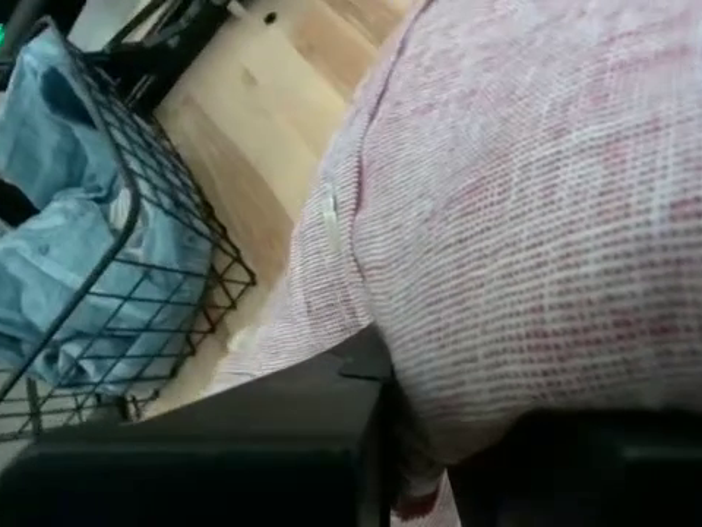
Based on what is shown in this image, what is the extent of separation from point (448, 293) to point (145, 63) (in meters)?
0.497

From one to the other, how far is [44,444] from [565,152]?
0.071m

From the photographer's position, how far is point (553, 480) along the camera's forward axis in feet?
0.193

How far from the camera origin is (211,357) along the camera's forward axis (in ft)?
1.212

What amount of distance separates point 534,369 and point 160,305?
324 millimetres

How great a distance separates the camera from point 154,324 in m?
0.354

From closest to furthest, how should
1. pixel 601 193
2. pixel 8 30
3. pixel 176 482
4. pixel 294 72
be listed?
1. pixel 176 482
2. pixel 601 193
3. pixel 294 72
4. pixel 8 30

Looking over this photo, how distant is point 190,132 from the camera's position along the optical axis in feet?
1.522

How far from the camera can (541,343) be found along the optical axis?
64 mm

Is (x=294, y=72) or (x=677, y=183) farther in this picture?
(x=294, y=72)

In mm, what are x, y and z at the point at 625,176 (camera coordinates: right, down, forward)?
(37, -12, 62)

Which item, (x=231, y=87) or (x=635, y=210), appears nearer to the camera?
(x=635, y=210)

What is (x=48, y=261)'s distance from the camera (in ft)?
1.193

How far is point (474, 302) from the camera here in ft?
0.235

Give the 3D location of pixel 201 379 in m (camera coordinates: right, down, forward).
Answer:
(-0.116, 0.090, 0.370)

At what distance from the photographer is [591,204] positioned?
6.3 cm

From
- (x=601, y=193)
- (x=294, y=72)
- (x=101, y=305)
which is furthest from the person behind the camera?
(x=294, y=72)

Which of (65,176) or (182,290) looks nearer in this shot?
(182,290)

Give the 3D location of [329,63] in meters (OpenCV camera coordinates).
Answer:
(-0.017, -0.162, 0.385)

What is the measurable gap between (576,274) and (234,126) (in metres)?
0.412

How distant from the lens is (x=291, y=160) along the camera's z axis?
37.9cm
